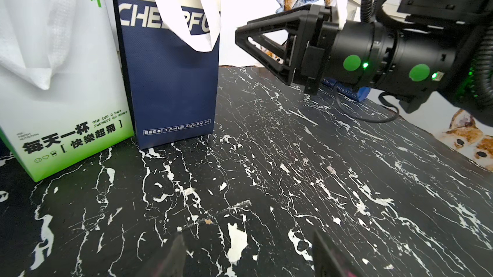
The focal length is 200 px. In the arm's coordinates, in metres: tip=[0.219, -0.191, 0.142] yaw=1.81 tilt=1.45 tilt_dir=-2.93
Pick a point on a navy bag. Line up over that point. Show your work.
Navy bag: at (170, 81)
Going straight down, the gripper lands: below the image
Error right in the image ≈ -0.102 m
Error up in the image ≈ 0.194 m
Image right, in the arm's axes = (cos(yaw), sin(yaw)) = (cos(1.81), sin(1.81)) = (-0.237, 0.972)
Image up, in the arm's axes = (-sin(yaw), cos(yaw)) = (-0.972, -0.237)
Move = error right × image right + error up × image up = -0.102 × (-0.237, 0.972) + 0.194 × (-0.972, -0.237) = (-0.164, -0.145) m
Target = tip + move = (0.219, -0.191) + (-0.164, -0.145) = (0.055, -0.336) m
Distance to move = √((-0.164)² + (-0.145)²) = 0.219 m
Already lined up (within 0.02 m)? 0.219 ≥ 0.02, so no
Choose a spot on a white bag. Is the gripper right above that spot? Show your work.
White bag: at (52, 97)
Going straight down, the gripper lands: below the image
Error right in the image ≈ -0.203 m
Error up in the image ≈ 0.135 m
Image right, in the arm's axes = (cos(yaw), sin(yaw)) = (cos(1.81), sin(1.81)) = (-0.237, 0.972)
Image up, in the arm's axes = (-sin(yaw), cos(yaw)) = (-0.972, -0.237)
Move = error right × image right + error up × image up = -0.203 × (-0.237, 0.972) + 0.135 × (-0.972, -0.237) = (-0.083, -0.229) m
Target = tip + move = (0.219, -0.191) + (-0.083, -0.229) = (0.136, -0.420) m
Distance to move = √((-0.083)² + (-0.229)²) = 0.244 m
Lined up (within 0.02 m)? 0.244 ≥ 0.02, so no
